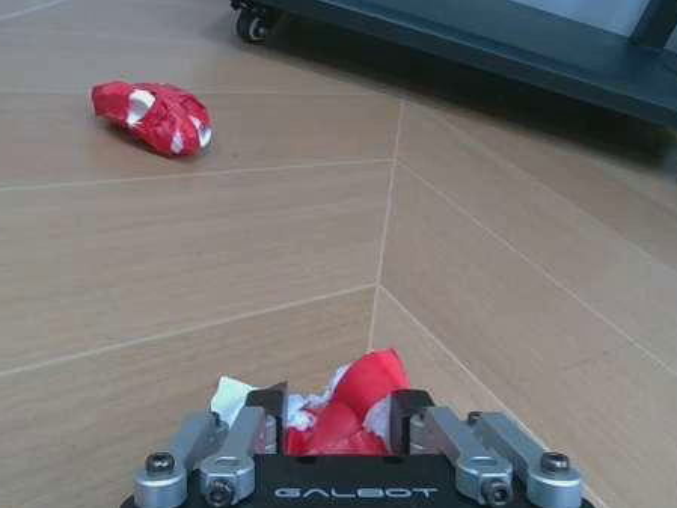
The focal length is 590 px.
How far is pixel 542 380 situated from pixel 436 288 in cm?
8.4

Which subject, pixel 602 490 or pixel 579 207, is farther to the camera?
pixel 579 207

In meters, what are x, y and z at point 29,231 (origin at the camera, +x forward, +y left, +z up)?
(0.307, 0.165, 0.012)

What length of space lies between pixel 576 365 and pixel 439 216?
0.521 feet

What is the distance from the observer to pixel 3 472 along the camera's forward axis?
19.7 centimetres

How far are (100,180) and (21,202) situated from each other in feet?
0.179

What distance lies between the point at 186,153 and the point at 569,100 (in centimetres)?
67.4

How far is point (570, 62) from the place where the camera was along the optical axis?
2.202 ft

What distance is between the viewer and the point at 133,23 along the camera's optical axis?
0.649 metres

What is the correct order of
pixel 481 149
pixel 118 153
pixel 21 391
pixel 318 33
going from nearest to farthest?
1. pixel 21 391
2. pixel 118 153
3. pixel 481 149
4. pixel 318 33

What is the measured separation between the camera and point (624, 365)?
0.367 metres

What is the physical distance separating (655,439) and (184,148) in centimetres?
34.0

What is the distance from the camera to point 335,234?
15.59 inches

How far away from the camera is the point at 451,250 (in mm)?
422

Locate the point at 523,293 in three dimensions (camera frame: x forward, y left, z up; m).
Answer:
(0.403, -0.124, -0.027)

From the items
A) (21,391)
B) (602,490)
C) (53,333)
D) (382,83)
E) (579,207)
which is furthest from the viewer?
(382,83)

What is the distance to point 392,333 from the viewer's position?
1.066 ft

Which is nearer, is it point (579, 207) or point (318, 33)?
point (579, 207)

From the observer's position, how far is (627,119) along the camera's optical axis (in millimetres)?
897

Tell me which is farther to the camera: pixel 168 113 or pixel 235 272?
pixel 168 113

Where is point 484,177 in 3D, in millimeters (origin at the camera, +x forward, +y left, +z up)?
(558, -135, 71)

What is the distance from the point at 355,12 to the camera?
2.075 ft

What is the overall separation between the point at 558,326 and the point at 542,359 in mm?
45
